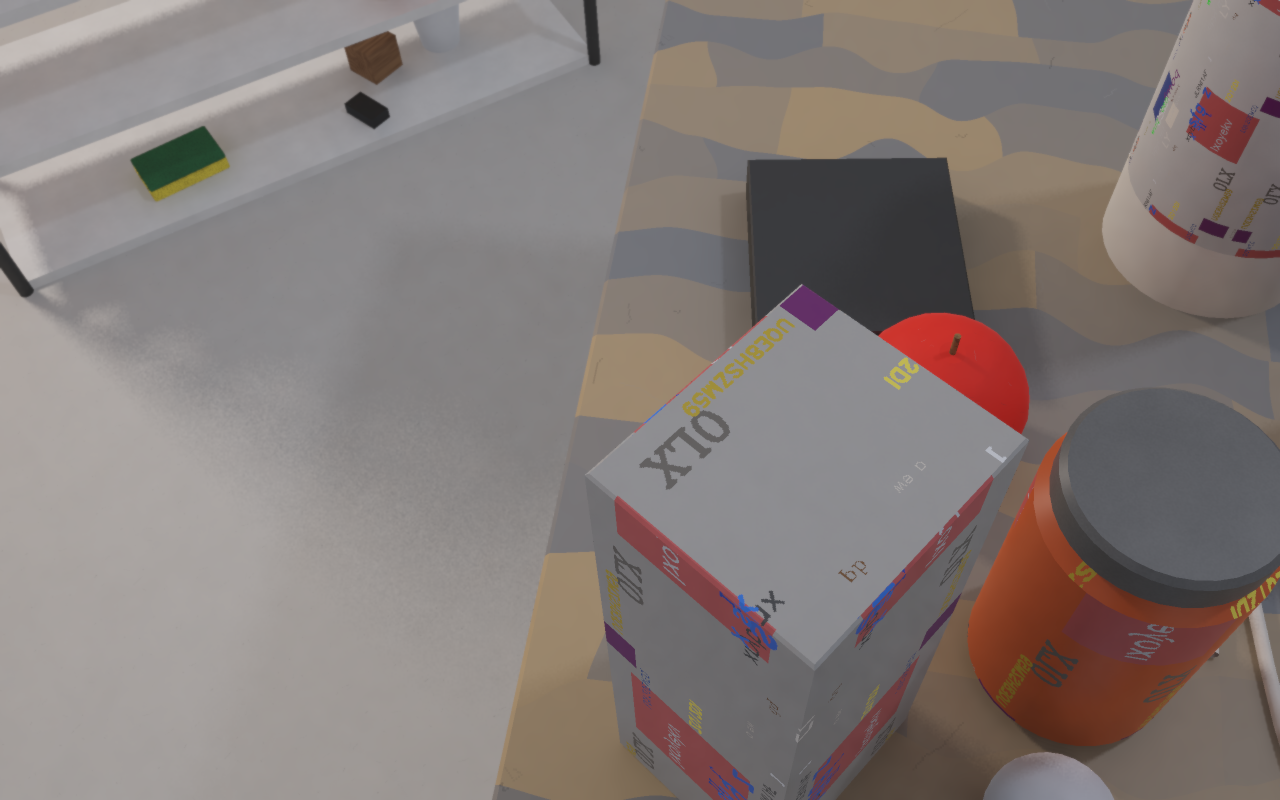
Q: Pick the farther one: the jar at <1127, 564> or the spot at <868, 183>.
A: The spot at <868, 183>.
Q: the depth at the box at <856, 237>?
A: 53.6 cm.
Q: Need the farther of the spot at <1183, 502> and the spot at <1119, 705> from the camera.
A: The spot at <1119, 705>.
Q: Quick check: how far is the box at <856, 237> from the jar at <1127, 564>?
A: 23.9 cm.
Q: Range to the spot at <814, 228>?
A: 53.9 cm.
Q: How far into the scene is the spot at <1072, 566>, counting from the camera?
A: 34.8 cm.
